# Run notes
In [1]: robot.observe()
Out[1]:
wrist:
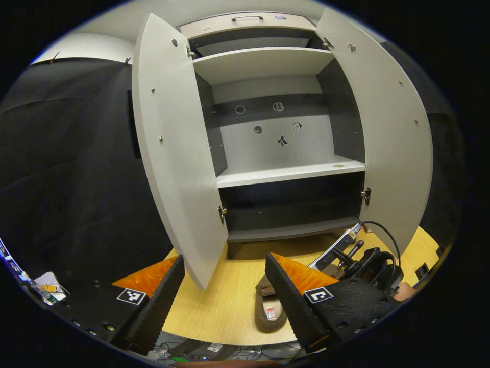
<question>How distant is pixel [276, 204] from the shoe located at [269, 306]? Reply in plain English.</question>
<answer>The distance from the shoe located at [269, 306] to pixel [276, 204] is 459 millimetres.</answer>
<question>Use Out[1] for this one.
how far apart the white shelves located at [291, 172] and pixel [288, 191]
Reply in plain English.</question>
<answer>A straight line from the white shelves located at [291, 172] to pixel [288, 191] would be 259 millimetres long.</answer>
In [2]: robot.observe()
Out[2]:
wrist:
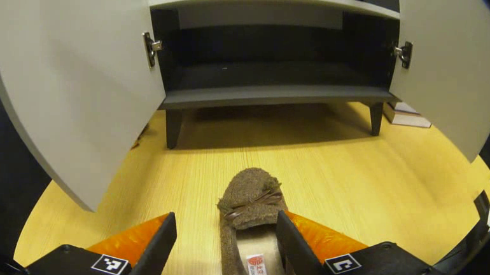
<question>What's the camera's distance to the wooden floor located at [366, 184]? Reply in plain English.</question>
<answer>The camera sees the wooden floor located at [366, 184] at a depth of 315 millimetres.</answer>
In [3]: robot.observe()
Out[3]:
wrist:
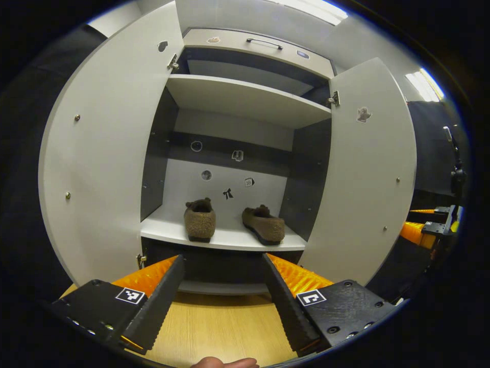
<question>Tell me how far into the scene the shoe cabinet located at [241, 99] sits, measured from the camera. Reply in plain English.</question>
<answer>Along the camera's viewing axis, the shoe cabinet located at [241, 99] is 421 millimetres out.</answer>
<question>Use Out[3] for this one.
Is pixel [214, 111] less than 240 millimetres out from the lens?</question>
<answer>no</answer>
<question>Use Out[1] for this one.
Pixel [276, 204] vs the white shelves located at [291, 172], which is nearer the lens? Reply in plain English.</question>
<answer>Weighing pixel [276, 204] against the white shelves located at [291, 172] for camera distance, the nearer is the white shelves located at [291, 172].</answer>
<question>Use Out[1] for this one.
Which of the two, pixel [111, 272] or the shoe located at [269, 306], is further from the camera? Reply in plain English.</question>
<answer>Of the pair pixel [111, 272] and the shoe located at [269, 306], the one farther out is pixel [111, 272].</answer>
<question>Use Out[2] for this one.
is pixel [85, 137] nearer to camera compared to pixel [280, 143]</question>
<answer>yes</answer>
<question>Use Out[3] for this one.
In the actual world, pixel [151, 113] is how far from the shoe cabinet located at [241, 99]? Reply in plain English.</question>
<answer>From pixel [151, 113] to the shoe cabinet located at [241, 99] it is 260 millimetres.</answer>
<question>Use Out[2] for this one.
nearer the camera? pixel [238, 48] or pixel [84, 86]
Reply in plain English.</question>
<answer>Weighing pixel [238, 48] against pixel [84, 86] for camera distance, the nearer is pixel [84, 86].</answer>
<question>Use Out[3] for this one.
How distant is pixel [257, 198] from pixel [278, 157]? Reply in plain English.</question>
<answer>The distance from pixel [278, 157] to pixel [257, 198] is 201 millimetres.</answer>
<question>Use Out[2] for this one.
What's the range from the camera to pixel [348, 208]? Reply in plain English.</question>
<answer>Pixel [348, 208] lies at roughly 281 millimetres from the camera.</answer>
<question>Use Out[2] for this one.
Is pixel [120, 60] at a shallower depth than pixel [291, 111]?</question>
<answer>yes</answer>
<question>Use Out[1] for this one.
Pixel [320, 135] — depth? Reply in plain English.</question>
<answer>Measured from the camera, pixel [320, 135] is 608 millimetres away.</answer>
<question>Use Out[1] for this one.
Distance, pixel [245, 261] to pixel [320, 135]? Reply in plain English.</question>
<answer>Pixel [320, 135] lies at a distance from pixel [245, 261] of about 628 millimetres.</answer>
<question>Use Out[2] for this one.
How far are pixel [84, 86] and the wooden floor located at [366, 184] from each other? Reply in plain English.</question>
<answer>The actual distance between pixel [84, 86] and the wooden floor located at [366, 184] is close to 431 millimetres.</answer>
